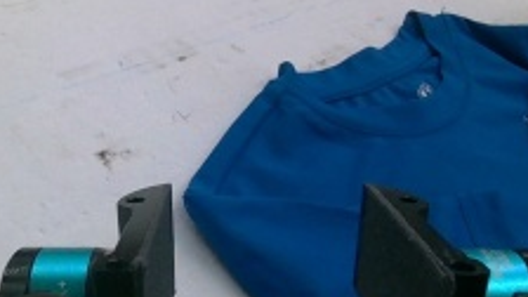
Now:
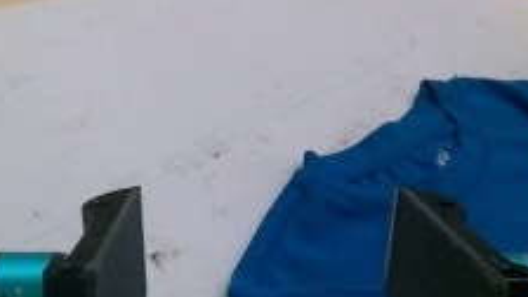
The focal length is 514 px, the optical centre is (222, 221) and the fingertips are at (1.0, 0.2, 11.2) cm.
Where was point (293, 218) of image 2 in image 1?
[262, 130]
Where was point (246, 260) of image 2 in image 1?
[207, 167]
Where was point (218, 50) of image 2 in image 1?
out of view
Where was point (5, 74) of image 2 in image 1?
out of view
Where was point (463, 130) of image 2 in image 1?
[446, 66]
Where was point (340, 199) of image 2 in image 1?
[315, 115]
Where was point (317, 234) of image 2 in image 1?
[286, 148]
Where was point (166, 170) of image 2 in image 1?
[123, 67]
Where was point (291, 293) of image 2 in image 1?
[254, 203]
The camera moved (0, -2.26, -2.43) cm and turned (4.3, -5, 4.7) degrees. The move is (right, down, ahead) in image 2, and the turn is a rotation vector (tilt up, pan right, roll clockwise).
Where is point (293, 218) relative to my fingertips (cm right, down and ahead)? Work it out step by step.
In image 1: (262, 130)
Lens distortion: small
Without the rotation = (262, 130) rotated by (-4.3, 5, -4.7) degrees = (301, 164)
Parallax in y = 164 - 218 = -54 px
Pixels from centre = 164 - 221 = -57 px
Depth = (focal length * move down - pixels from centre * move ahead) / parallax = (514 * (-2.26) - (-57) * (-2.43)) / (-54) = (-1161.64 - 138.51) / (-54) = -1300.15 / (-54) = 24.1 cm
Right of the camera = (x - centre x) * depth / focal length = (293 - 222) * 24.1 / 514 = 3.3 cm
Down from the camera = (y - centre y) * depth / focal length = (218 - 221) * 24.1 / 514 = -0.1 cm
From the fingertips = (right, down, depth) - fingertips = (3.3, -0.1, 24.1) - (1.0, 0.2, 11.2) = (2.3, -0.3, 12.9) cm
Between the fingers? no
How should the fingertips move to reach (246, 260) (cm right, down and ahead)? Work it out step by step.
In image 1: (207, 167)
Lens distortion: small
Without the rotation = (207, 167) rotated by (-4.3, 5, -4.7) degrees = (249, 205)
Parallax in y = 205 - 260 = -55 px
Pixels from centre = 205 - 221 = -16 px
Depth = (focal length * move down - pixels from centre * move ahead) / parallax = (514 * (-2.26) - (-16) * (-2.43)) / (-55) = (-1161.64 - 38.88) / (-55) = -1200.52 / (-55) = 21.8 cm
Right of the camera = (x - centre x) * depth / focal length = (246 - 222) * 21.8 / 514 = 1.0 cm
Down from the camera = (y - centre y) * depth / focal length = (260 - 221) * 21.8 / 514 = 1.7 cm
From the fingertips = (right, down, depth) - fingertips = (1.0, 1.7, 21.8) - (1.0, 0.2, 11.2) = (0.0, 1.5, 10.6) cm
Between the fingers? no
